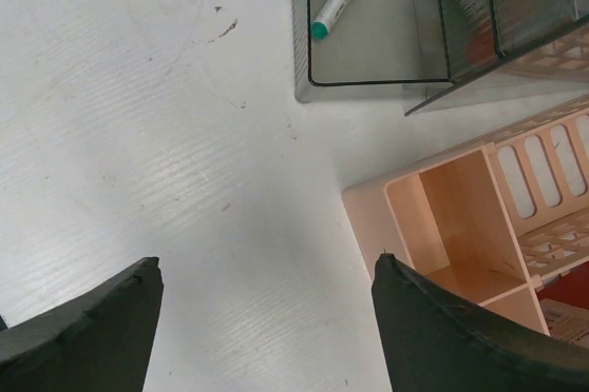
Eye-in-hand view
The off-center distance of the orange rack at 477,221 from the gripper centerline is 5 in to the right.
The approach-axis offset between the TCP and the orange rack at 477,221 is 4 in.
